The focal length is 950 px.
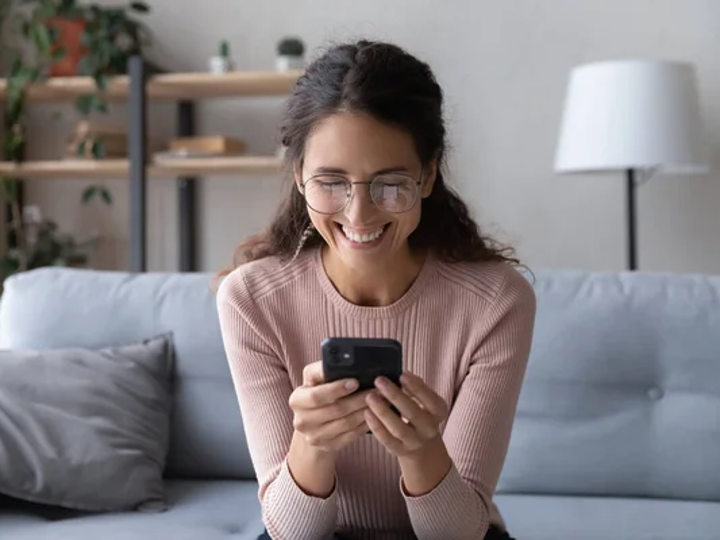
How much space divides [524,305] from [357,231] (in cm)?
26

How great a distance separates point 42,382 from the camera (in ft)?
5.26

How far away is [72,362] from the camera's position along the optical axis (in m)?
1.65

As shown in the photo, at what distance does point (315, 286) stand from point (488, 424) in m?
0.28

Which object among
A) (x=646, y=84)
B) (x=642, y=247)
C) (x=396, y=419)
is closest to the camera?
(x=396, y=419)

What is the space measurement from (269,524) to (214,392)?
63 centimetres

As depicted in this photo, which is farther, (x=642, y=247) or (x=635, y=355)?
(x=642, y=247)

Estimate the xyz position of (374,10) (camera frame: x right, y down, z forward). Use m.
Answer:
(0.04, -0.77, 2.81)

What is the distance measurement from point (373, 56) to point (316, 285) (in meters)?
0.30

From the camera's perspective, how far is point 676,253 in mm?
2706

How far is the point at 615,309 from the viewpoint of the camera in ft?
5.42

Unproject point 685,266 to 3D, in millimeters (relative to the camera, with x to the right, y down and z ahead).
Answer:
(927, -10, 2710)

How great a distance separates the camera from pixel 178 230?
2.93 metres

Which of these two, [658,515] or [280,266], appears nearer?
[280,266]

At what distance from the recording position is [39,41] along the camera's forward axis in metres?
2.61

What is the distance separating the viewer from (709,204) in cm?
268

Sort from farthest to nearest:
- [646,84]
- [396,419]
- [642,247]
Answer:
[642,247]
[646,84]
[396,419]

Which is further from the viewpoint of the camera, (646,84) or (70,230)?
(70,230)

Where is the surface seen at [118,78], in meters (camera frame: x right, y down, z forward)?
(-0.67, -0.53, 2.63)

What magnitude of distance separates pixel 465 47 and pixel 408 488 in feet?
6.35

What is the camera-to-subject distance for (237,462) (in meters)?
1.73

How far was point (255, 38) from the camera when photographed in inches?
113

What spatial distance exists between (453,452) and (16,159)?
2.05m
